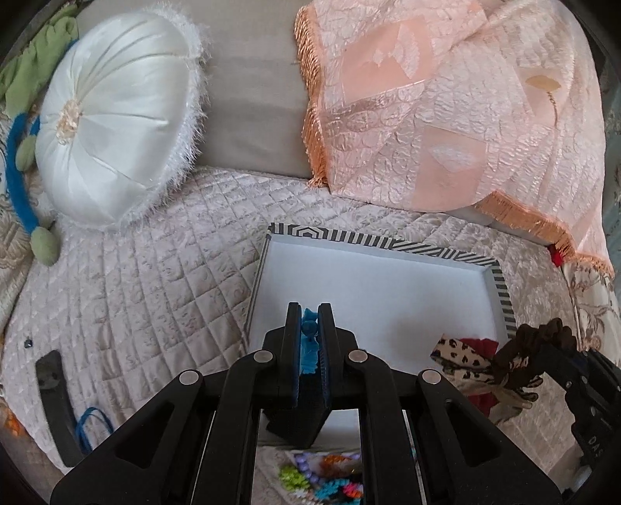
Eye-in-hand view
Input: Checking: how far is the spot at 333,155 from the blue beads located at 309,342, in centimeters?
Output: 28.3
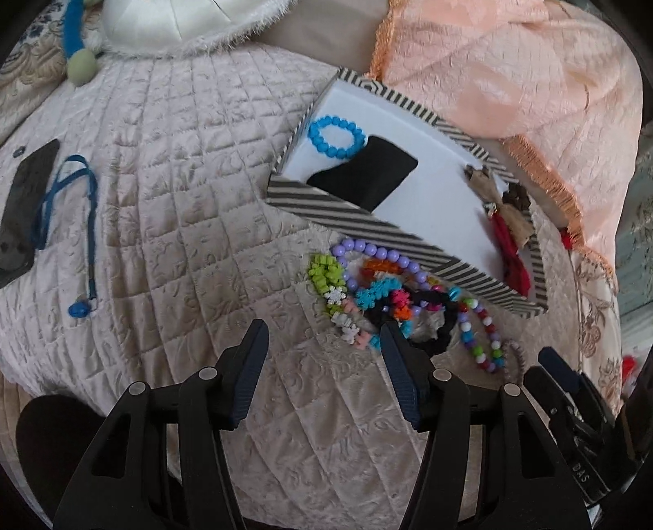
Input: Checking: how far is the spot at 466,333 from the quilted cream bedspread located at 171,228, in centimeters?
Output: 24.8
